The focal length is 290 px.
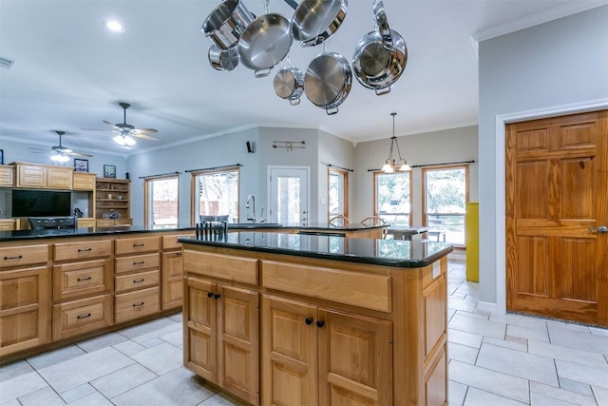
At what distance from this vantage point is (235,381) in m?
1.65

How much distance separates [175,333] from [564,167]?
12.9 ft

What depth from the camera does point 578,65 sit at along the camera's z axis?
2.64 metres

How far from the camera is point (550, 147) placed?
2814 millimetres

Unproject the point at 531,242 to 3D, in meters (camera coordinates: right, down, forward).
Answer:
(2.25, 0.39, 2.90)

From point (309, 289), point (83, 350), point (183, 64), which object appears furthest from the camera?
point (183, 64)

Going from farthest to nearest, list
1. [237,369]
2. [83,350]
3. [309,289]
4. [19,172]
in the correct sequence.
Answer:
[19,172], [83,350], [237,369], [309,289]

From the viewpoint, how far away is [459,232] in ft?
20.1

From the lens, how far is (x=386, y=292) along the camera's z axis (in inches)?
45.3

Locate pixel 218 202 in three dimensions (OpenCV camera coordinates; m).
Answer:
(-2.01, -0.02, 6.94)

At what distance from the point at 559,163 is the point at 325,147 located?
4.16 metres

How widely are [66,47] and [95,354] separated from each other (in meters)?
3.08

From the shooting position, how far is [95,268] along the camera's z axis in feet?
8.65

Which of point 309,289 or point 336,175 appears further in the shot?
point 336,175

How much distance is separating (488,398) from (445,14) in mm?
3015

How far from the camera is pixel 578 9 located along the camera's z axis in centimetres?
260

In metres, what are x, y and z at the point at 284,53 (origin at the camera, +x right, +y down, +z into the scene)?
(-0.11, -0.87, 1.72)

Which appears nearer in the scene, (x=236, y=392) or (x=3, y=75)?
(x=236, y=392)

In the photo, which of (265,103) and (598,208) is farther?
(265,103)

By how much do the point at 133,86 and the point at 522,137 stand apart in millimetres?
4815

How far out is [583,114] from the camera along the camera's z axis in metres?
2.67

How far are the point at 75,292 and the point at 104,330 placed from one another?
0.46 metres

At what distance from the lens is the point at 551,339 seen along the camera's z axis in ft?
7.93
